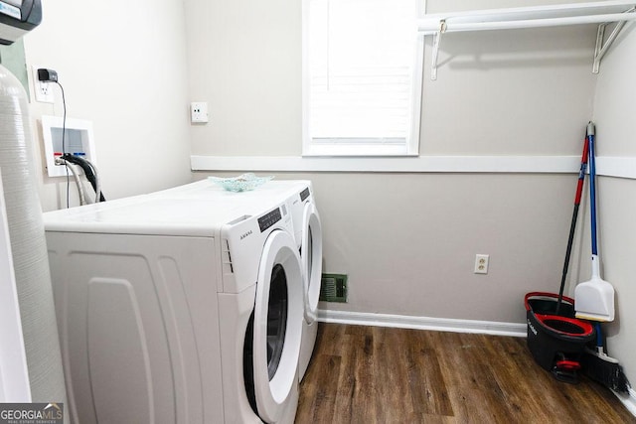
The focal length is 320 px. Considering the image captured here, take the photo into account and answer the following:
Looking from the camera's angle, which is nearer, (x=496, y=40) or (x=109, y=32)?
(x=109, y=32)

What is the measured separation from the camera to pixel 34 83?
102 centimetres

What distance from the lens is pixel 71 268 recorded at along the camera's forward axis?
31.0 inches

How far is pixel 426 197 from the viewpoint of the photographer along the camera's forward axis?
185 cm

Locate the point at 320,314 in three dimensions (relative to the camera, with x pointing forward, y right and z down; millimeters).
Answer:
(2037, 16, 645)

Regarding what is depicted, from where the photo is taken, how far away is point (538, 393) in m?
1.42

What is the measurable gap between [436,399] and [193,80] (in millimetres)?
2094

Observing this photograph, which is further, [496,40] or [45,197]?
[496,40]

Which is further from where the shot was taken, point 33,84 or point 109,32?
point 109,32

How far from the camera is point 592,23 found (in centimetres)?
154

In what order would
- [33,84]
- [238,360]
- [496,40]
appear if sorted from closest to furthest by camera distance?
[238,360]
[33,84]
[496,40]

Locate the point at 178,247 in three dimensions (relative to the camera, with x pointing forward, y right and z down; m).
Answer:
(0.73, -0.32, 0.08)

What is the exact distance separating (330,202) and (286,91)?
0.69m

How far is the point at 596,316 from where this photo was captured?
4.84 ft

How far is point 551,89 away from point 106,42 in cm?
208

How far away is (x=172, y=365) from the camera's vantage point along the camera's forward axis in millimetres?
789

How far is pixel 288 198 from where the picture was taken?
117 centimetres

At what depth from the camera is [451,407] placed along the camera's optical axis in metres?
1.35

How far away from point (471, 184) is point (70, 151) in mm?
1862

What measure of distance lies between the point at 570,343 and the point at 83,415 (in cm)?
186

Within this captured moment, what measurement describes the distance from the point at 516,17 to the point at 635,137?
0.74 m

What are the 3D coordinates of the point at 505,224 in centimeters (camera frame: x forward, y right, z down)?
(181, 105, 7)

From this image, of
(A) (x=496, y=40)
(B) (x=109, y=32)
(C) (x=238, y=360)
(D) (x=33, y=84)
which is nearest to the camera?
(C) (x=238, y=360)
